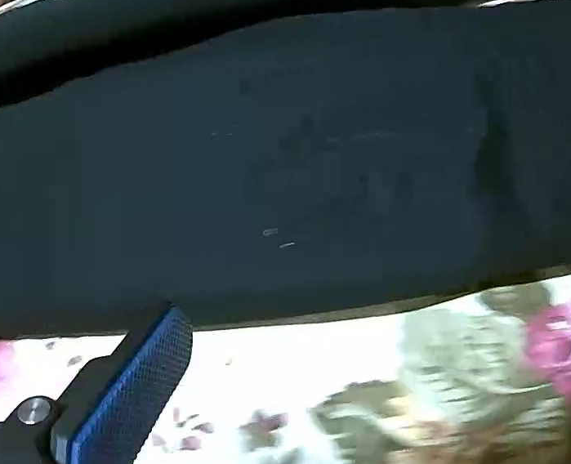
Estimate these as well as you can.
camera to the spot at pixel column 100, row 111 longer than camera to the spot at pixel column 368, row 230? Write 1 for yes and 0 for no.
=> 1
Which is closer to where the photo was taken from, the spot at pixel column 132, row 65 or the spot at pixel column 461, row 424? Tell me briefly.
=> The spot at pixel column 461, row 424, I think.
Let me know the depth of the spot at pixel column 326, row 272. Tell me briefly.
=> Somewhere near 18.9 cm.
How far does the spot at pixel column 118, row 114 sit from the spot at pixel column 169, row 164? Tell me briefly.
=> Estimated: 5.6 cm.
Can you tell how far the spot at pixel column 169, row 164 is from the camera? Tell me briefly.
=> Its depth is about 23.5 cm.
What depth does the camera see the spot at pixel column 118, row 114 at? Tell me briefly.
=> 26.3 cm or so.
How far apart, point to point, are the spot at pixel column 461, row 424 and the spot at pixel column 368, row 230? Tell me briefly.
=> ~8.3 cm
